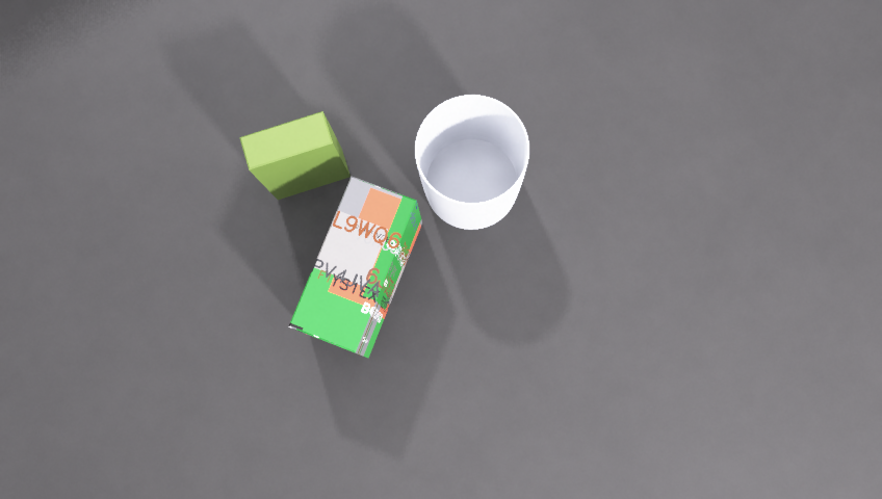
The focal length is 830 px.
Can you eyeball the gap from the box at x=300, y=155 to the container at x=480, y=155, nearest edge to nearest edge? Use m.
0.043 m
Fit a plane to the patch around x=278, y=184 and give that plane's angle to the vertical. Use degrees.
0 degrees
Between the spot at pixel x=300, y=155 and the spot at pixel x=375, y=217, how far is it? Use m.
0.052 m
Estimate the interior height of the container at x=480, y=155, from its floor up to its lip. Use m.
0.068 m
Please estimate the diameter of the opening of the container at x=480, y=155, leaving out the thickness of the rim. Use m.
0.057 m
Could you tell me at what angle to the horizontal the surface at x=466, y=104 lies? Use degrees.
90 degrees
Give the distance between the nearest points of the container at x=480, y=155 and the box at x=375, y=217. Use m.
0.008 m
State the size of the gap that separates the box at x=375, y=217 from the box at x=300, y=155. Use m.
0.017 m
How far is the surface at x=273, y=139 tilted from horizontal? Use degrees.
0 degrees
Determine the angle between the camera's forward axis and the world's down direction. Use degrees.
10 degrees
